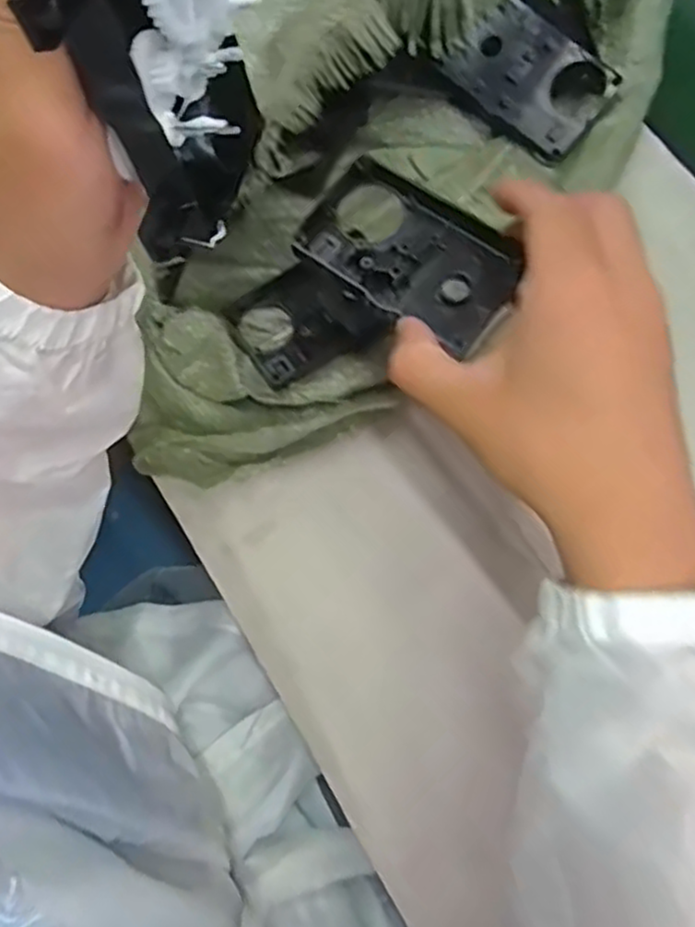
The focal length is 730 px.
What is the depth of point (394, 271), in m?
0.34
